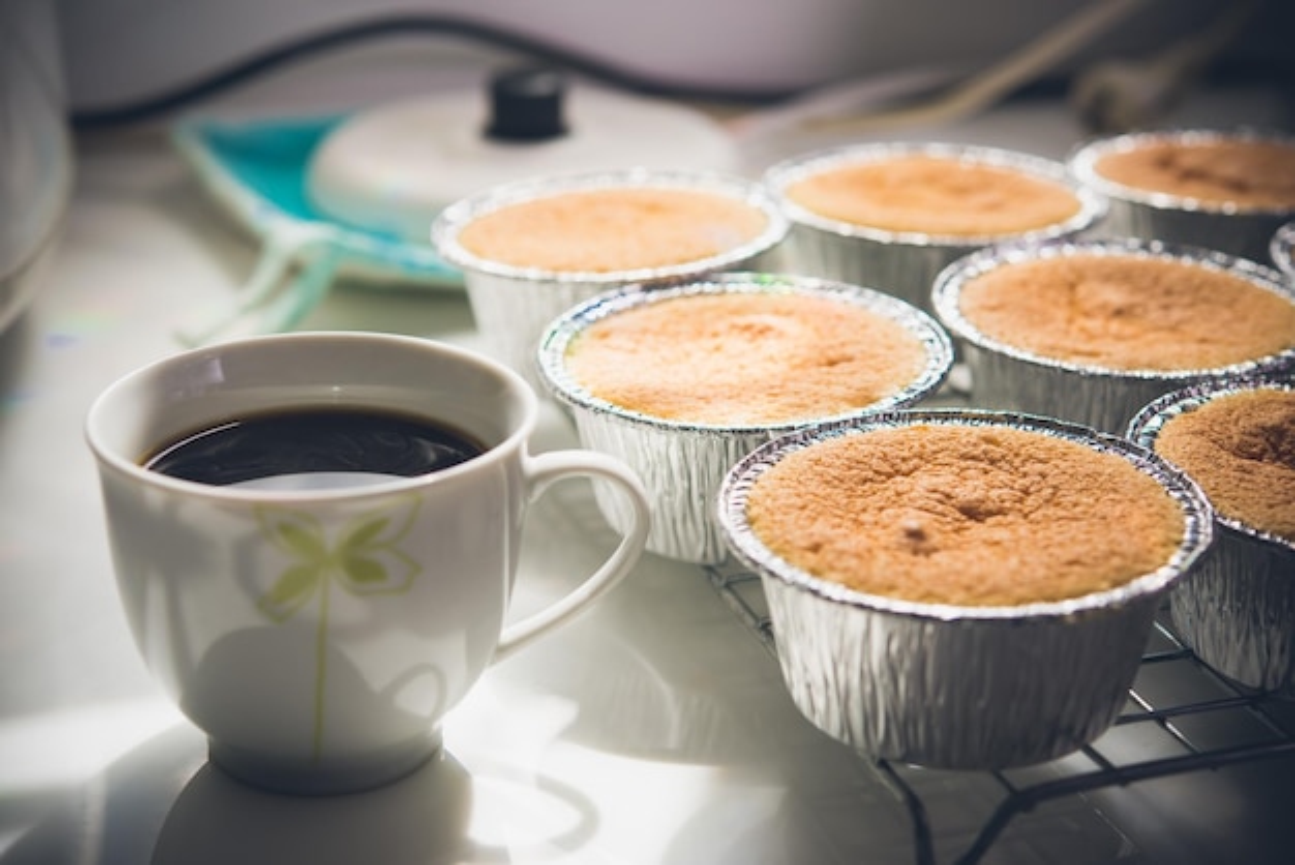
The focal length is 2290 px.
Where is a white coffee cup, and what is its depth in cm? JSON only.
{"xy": [294, 553], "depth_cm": 38.6}
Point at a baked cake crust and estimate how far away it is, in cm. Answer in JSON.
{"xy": [967, 516], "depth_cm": 43.4}
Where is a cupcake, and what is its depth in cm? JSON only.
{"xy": [962, 576], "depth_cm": 40.8}
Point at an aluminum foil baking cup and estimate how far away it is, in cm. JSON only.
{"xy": [958, 650], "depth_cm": 39.9}
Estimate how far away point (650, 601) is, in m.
0.497
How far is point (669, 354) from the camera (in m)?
0.519
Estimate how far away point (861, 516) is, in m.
0.433
